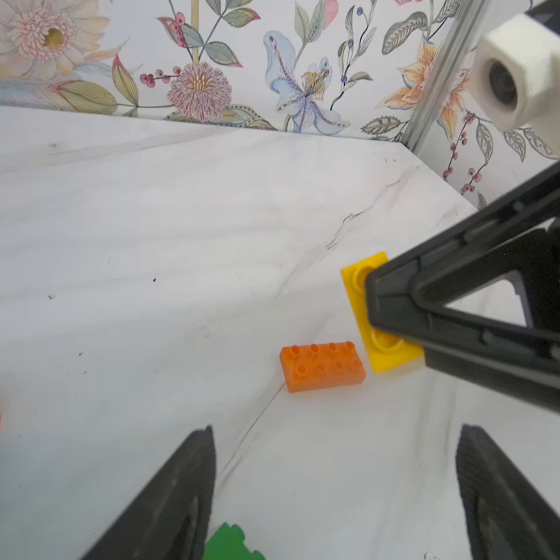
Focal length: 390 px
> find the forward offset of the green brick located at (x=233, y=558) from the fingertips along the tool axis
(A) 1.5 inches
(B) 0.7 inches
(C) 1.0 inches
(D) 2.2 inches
A
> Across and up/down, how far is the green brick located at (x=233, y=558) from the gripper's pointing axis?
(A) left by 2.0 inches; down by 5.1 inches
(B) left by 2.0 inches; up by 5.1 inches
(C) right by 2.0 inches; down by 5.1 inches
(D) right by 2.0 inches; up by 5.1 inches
A
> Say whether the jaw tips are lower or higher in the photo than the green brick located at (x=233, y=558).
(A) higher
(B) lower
A
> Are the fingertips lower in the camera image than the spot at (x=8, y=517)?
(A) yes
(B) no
B
